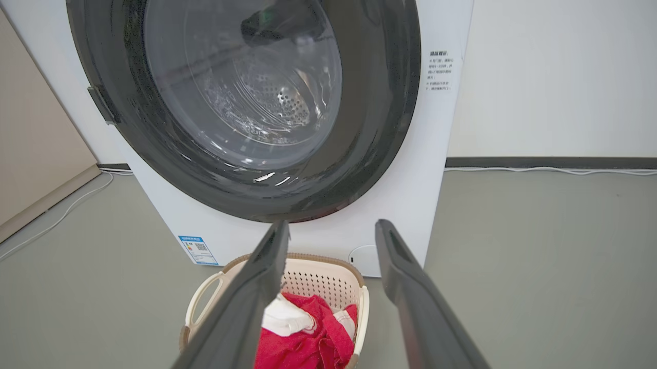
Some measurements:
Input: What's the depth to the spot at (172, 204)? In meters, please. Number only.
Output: 0.506
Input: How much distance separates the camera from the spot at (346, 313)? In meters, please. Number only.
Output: 0.413
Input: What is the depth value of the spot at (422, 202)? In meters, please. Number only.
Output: 0.407
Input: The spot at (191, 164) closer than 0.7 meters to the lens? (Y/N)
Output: Y
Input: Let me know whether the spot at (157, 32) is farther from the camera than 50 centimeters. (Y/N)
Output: N
